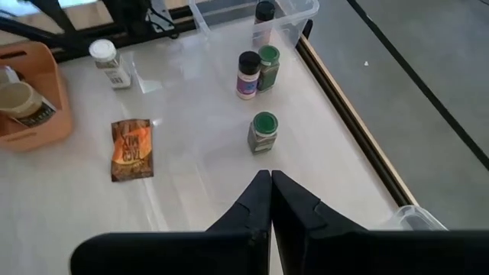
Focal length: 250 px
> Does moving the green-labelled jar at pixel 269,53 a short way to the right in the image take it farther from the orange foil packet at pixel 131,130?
yes
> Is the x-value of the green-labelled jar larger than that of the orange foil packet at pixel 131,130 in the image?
yes
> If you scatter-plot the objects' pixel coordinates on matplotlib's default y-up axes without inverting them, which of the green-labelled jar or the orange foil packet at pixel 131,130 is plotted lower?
the green-labelled jar
